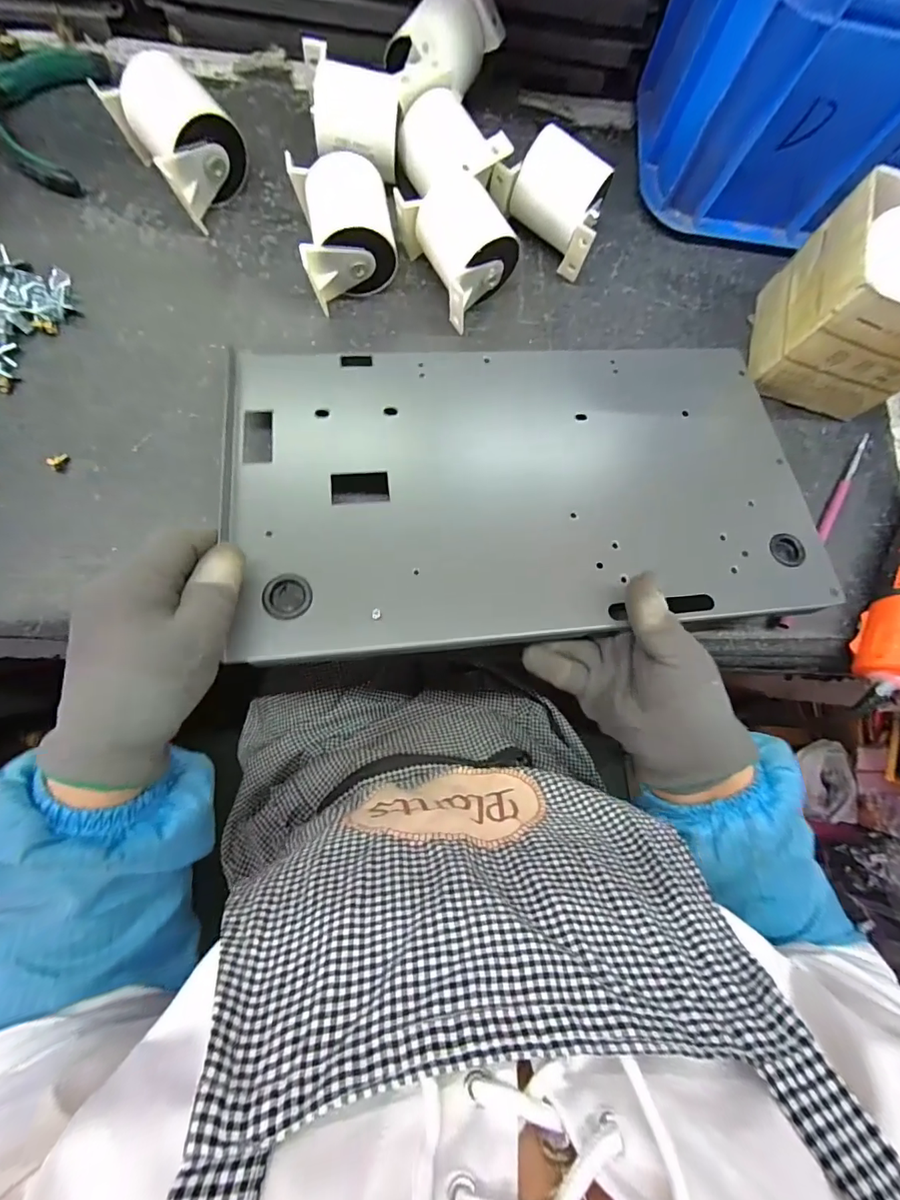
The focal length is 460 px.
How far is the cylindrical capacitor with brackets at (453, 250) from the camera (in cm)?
36.9
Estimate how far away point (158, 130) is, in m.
0.331
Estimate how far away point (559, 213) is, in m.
0.356
